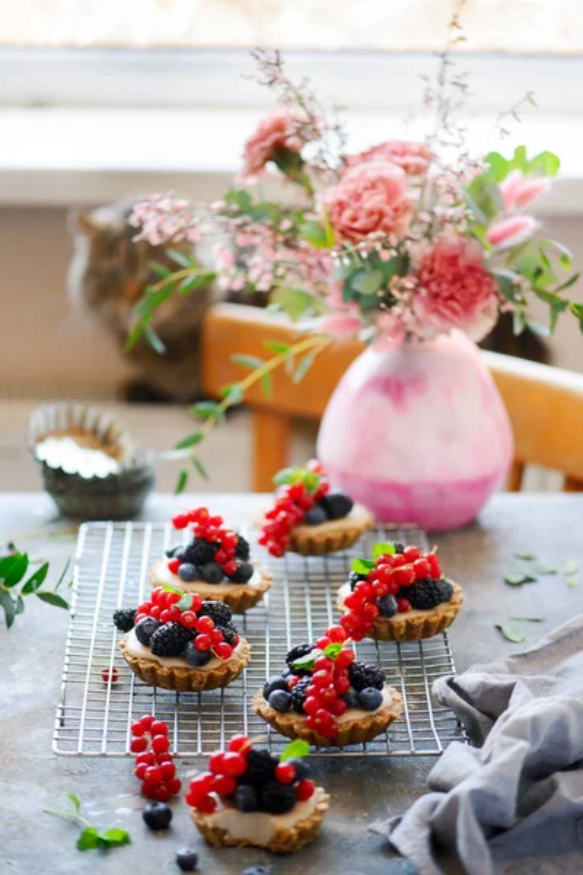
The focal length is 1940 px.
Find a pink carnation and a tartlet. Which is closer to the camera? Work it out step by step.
Pink carnation: at (456, 289), depth ≈ 132.6 cm
Tartlet: at (328, 696), depth ≈ 112.1 cm
Comparison: 112.1 < 132.6
Answer: tartlet
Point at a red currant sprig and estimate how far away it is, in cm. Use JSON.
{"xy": [292, 505], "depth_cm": 137.5}
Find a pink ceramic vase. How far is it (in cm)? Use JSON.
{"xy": [419, 433], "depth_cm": 140.4}
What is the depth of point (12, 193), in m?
1.987
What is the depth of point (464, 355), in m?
1.427
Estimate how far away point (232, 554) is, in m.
1.288
